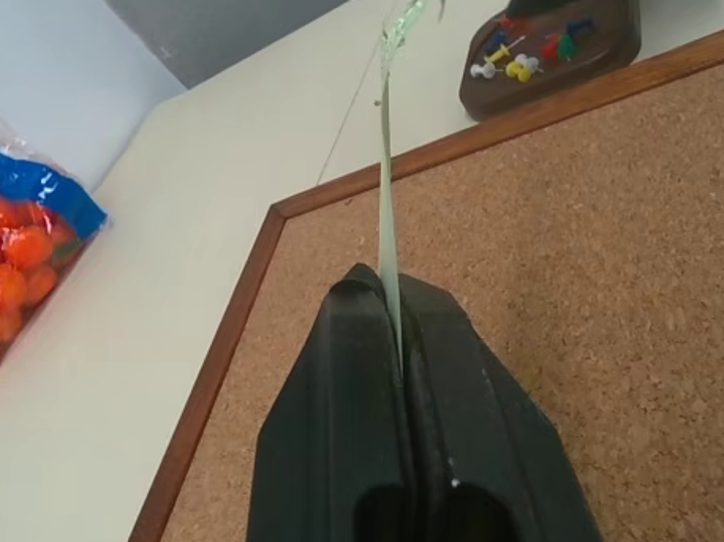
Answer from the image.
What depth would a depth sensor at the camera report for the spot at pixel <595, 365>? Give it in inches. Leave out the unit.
7.3

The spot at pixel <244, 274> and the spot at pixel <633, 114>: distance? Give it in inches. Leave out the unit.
8.0

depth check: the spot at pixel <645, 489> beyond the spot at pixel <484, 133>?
no

